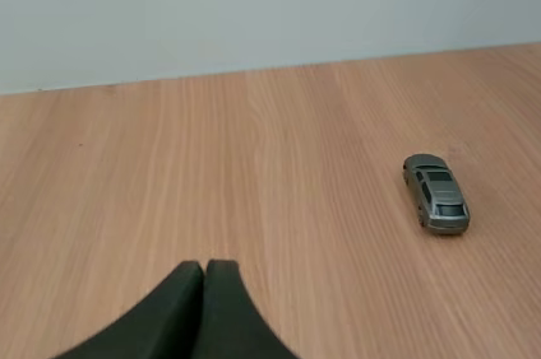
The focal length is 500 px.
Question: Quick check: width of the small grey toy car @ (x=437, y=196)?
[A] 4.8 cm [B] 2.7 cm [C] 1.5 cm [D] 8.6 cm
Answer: B

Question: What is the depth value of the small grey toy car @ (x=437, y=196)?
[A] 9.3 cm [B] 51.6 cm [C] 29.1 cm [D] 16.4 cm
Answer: C

